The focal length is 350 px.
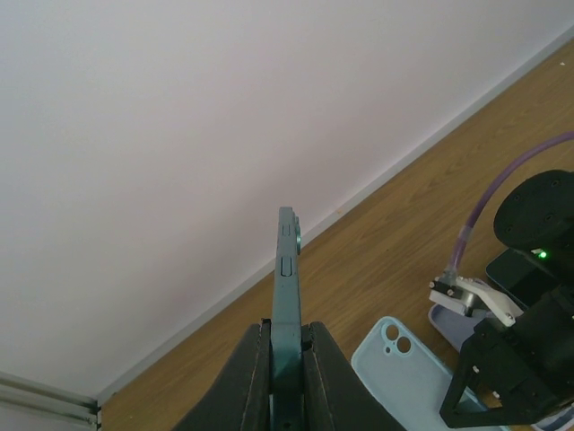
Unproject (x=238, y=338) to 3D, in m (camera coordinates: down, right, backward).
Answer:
(0.178, -0.071, -0.525)

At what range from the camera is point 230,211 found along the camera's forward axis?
516 millimetres

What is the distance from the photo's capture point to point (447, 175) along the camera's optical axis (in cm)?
52.3

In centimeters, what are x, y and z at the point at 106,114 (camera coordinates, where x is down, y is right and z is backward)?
(-11.3, -19.4, -37.8)

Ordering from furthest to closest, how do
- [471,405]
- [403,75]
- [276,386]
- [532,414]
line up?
[403,75] → [471,405] → [532,414] → [276,386]

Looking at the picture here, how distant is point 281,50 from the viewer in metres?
0.419

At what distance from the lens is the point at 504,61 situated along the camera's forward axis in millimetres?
580

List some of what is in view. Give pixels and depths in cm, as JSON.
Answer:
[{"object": "dark teal phone", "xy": [287, 261], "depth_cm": 12.2}]

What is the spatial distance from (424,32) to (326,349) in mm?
537

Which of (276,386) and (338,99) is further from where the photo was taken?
(338,99)

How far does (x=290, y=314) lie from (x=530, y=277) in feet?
1.284

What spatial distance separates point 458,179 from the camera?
50.9 centimetres

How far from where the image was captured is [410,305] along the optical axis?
431mm

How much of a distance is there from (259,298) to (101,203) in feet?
0.866

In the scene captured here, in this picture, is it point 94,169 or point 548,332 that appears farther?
point 94,169

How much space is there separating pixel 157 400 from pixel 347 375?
0.562 meters

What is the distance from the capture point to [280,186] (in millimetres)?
529

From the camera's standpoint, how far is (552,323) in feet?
0.807
